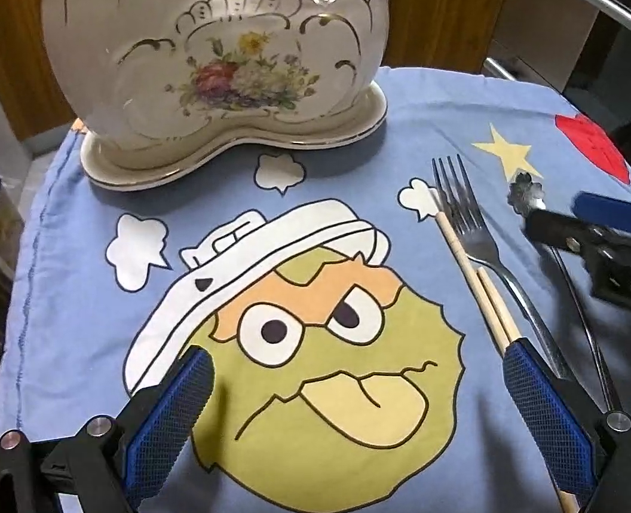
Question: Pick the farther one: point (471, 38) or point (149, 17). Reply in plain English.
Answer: point (471, 38)

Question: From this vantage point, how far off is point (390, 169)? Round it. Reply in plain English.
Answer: 0.21 metres from the camera.

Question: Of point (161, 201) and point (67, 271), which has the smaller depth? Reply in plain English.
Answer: Point (67, 271), by the look of it.

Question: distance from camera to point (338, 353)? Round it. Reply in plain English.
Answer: 0.15 metres, roughly.

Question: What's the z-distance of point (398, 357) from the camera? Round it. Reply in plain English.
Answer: Somewhere near 0.15 metres.

